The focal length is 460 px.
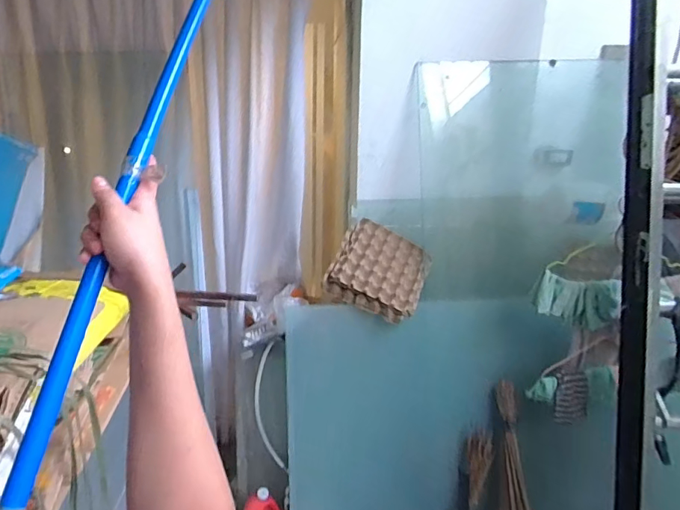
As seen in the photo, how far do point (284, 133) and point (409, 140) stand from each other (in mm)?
479

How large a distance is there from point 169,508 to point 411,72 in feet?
5.077

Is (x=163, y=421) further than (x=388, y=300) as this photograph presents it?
No

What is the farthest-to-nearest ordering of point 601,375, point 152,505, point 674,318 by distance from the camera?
point 601,375 > point 674,318 > point 152,505

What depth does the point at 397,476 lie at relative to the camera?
1.796 metres

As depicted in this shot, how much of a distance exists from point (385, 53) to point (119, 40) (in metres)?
1.005

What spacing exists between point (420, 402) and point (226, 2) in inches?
66.47

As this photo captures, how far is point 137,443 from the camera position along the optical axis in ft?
1.308

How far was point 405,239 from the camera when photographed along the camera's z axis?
1712mm

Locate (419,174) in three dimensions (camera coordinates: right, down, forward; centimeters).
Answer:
(27.8, -29.4, 165.9)

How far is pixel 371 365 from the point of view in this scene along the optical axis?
2014 mm

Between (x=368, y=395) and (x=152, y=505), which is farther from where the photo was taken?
(x=368, y=395)

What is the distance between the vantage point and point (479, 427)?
5.398 ft

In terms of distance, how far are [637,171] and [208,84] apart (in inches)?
55.83

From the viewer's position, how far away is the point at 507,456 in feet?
5.173

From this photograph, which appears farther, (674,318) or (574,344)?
(574,344)

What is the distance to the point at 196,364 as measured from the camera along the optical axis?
1957 mm

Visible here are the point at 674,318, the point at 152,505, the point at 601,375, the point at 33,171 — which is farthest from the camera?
the point at 601,375

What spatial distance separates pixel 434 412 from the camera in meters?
1.787

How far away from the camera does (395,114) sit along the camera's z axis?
164.8cm

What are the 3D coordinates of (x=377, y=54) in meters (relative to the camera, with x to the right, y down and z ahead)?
(0.128, -0.714, 1.587)

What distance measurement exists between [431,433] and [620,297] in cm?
80.0

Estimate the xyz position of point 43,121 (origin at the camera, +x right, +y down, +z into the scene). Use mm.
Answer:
(-1191, -535, 1675)
